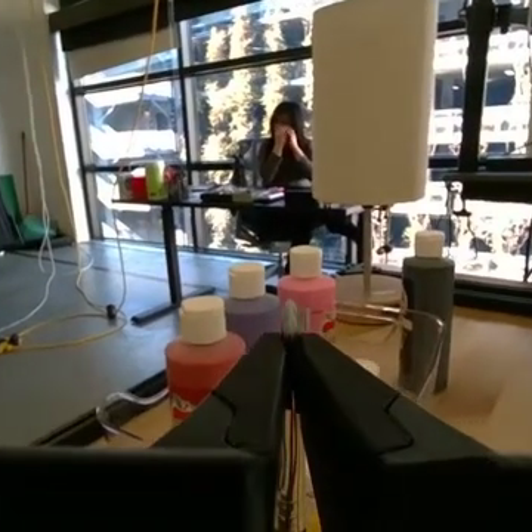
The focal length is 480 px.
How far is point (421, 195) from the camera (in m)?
0.632
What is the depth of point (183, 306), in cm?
29.0
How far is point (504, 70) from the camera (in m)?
2.645
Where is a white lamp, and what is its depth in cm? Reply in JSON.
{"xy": [374, 34], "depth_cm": 56.3}
